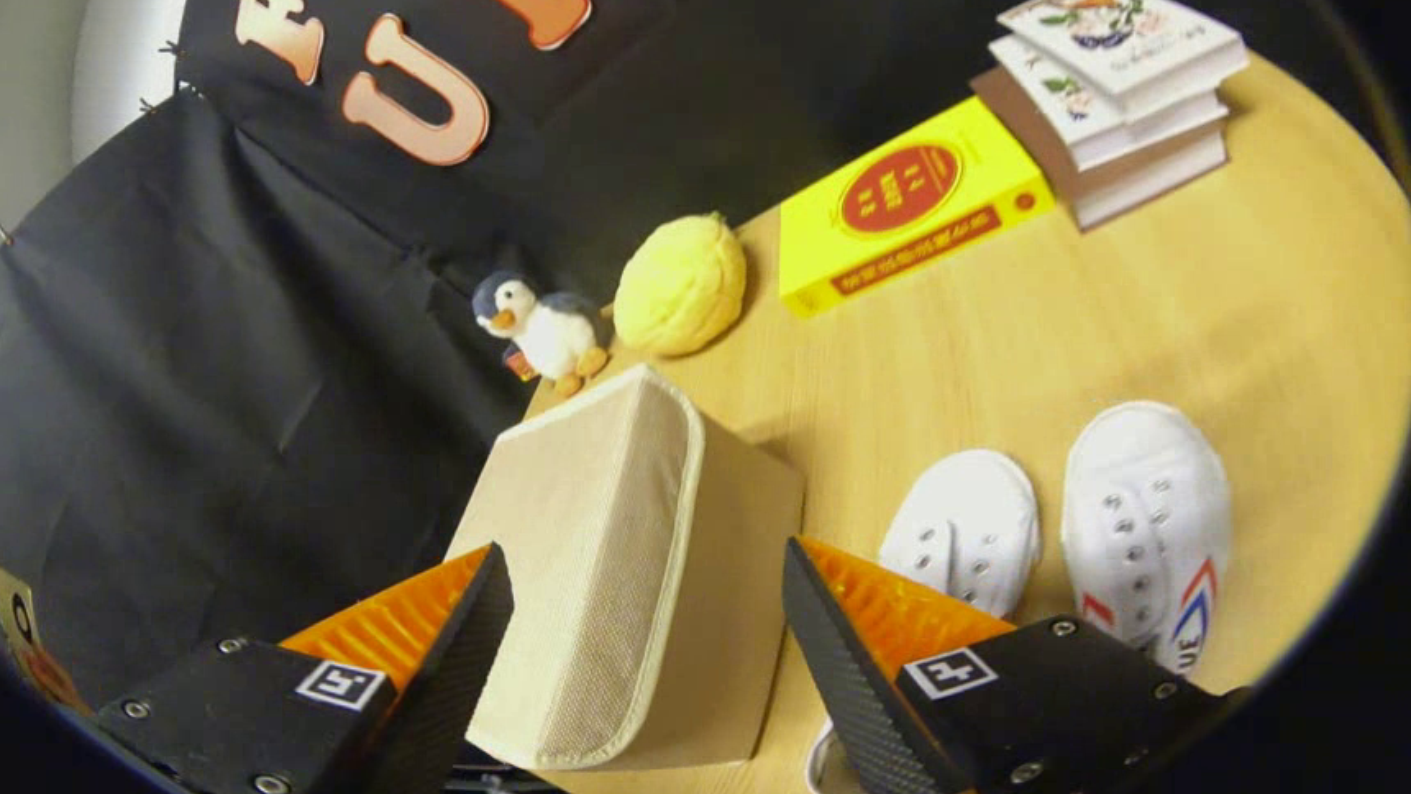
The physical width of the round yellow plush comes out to 13.3cm.
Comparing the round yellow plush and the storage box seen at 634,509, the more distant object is the round yellow plush.
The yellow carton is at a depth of 39.5cm.
